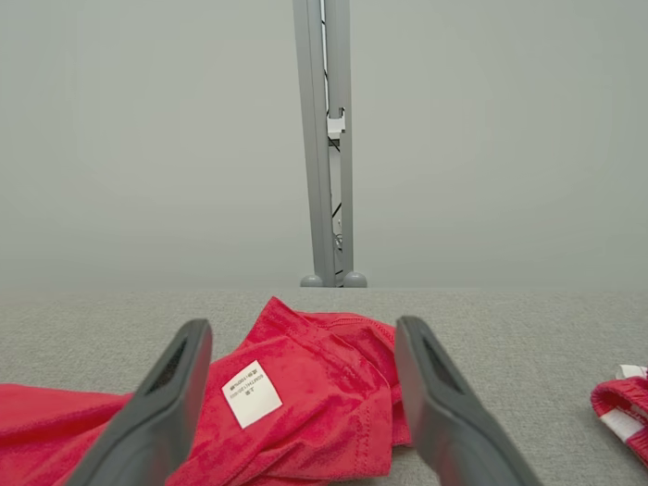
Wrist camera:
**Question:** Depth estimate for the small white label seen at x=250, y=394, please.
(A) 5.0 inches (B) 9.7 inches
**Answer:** B

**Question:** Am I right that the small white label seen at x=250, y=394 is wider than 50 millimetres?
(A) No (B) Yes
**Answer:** A

